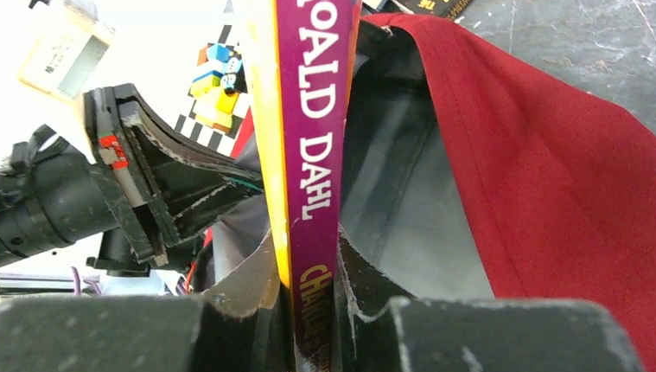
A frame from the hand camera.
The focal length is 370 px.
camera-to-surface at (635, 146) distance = 241mm
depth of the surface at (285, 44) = 50mm
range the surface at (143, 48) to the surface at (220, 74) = 215mm
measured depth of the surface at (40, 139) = 201mm
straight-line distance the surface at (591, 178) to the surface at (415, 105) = 135mm
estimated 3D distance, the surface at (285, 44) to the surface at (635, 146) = 277mm
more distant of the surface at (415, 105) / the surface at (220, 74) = the surface at (220, 74)
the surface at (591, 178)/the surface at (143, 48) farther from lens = the surface at (143, 48)
